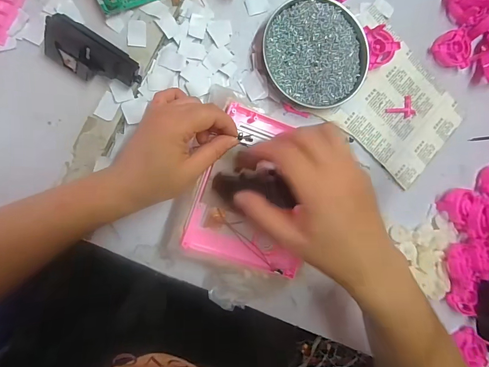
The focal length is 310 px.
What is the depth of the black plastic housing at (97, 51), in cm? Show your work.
Opposite edges: (45, 20), (140, 82)
True size ≈ 11.8 cm
Size in the image = √((140 - 45)² + (82 - 20)²) = 113 px
Distance from the camera = focal length × true size / size in the image = 310 × 11.8 / 113 = 32.4 cm
